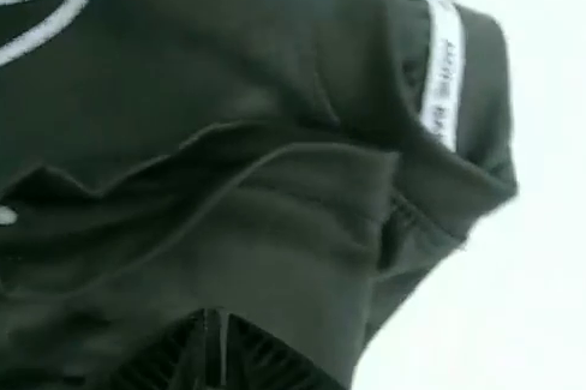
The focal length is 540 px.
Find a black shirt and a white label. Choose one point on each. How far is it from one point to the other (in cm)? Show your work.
Black shirt: at (153, 191), depth ≈ 14.4 cm
White label: at (440, 71), depth ≈ 13.1 cm
Difference across the image ≈ 7.6 cm
Depth difference = 14.4 - 13.1 = 1.3 cm
Straight-line distance = sqrt(difference across the image^2 + depth difference^2) = sqrt(7.6^2 + 1.3^2) = 7.7 cm
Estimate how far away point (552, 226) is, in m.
0.167
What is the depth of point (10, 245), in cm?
14.3
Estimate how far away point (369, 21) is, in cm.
12.6
